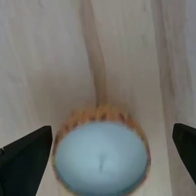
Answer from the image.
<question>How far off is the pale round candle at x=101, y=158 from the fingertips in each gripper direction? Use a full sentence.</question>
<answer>The displacement from the fingertips to the pale round candle at x=101, y=158 in the end-effector frame is 7 mm left, 14 mm down and 9 mm back.</answer>
